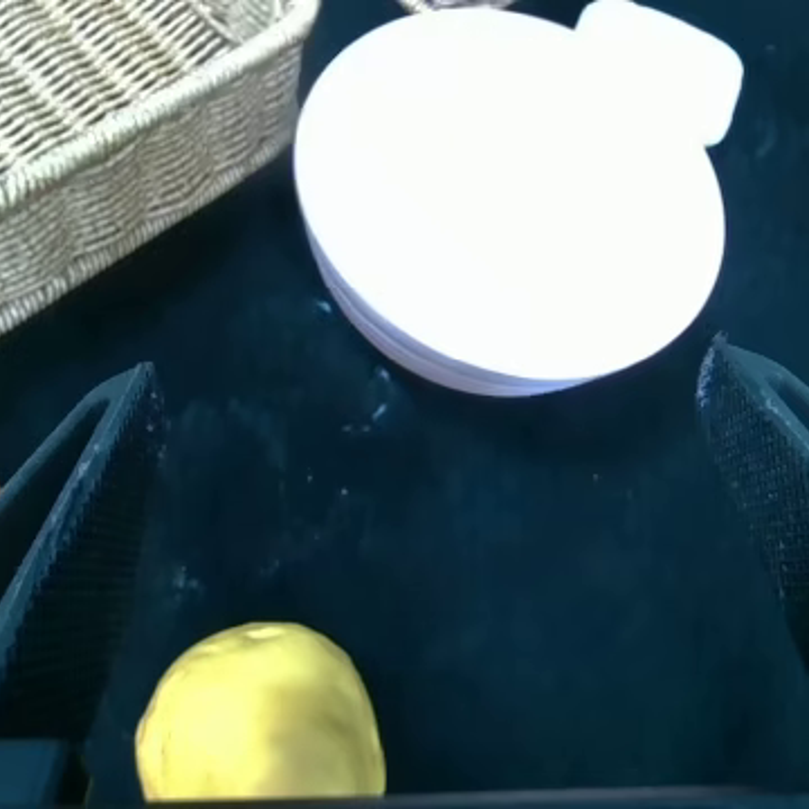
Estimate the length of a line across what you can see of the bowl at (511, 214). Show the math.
Actual size ~ 14.6 cm
Edge pixels: (297, 198), (720, 198)
Size in the image = 720 - 297 = 423 px
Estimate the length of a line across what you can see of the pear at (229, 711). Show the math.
Actual size ~ 6.2 cm
Edge pixels: (143, 713), (370, 708)
Size in the image = sqrt((370 - 143)**2 + (713 - 708)**2) = 227 px
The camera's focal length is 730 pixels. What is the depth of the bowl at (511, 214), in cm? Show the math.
Distance = focal length * actual size / size in the image = 730 * 14.6 / 423 = 25.2 cm
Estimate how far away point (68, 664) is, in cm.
8.4
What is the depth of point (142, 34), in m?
0.321
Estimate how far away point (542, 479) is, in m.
0.282
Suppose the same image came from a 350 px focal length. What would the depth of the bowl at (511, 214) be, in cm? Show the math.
Distance = focal length * actual size / size in the image = 350 * 14.6 / 423 = 12.1 cm
